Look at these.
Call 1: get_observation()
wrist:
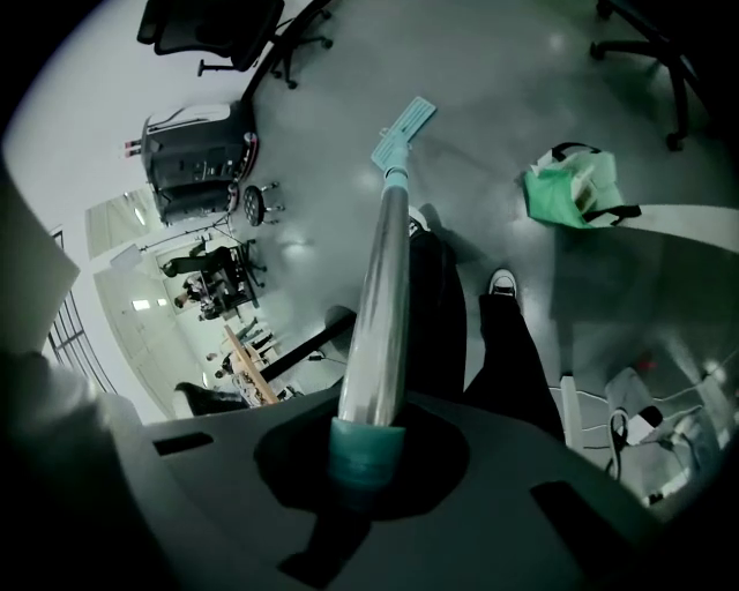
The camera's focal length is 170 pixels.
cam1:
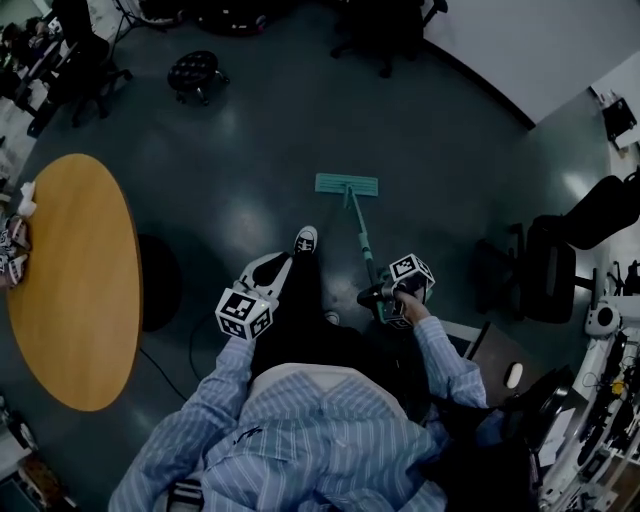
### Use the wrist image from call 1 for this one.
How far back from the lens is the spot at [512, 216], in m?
0.49

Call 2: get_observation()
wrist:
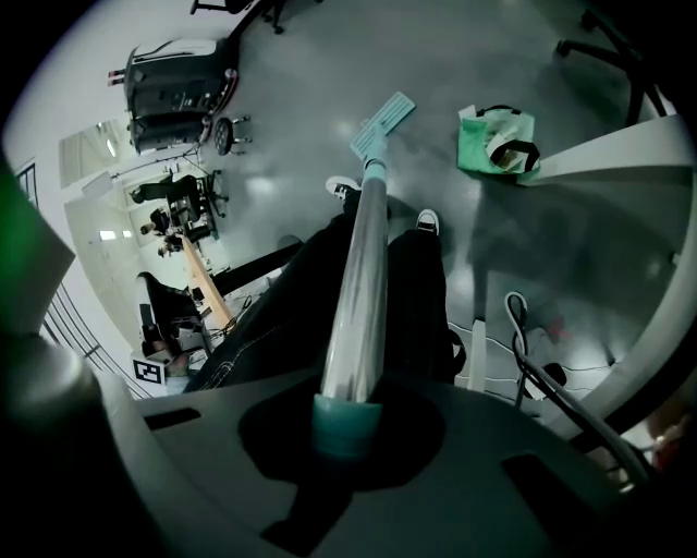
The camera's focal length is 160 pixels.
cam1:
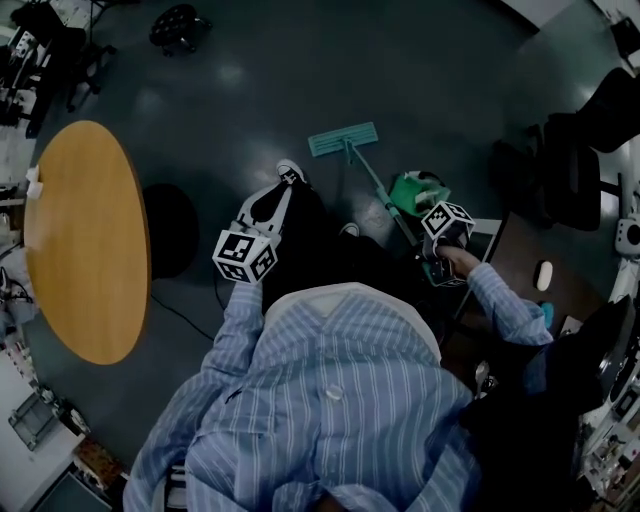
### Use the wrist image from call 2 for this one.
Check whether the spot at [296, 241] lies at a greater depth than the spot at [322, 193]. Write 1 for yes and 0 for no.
1

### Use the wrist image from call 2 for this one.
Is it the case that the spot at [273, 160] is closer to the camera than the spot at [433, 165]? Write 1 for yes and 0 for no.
0

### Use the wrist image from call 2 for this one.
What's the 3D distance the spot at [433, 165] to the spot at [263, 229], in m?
1.52

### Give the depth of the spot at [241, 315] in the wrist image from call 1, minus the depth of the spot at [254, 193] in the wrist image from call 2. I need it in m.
4.16

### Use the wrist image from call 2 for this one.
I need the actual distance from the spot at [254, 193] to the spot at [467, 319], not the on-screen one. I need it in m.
1.90

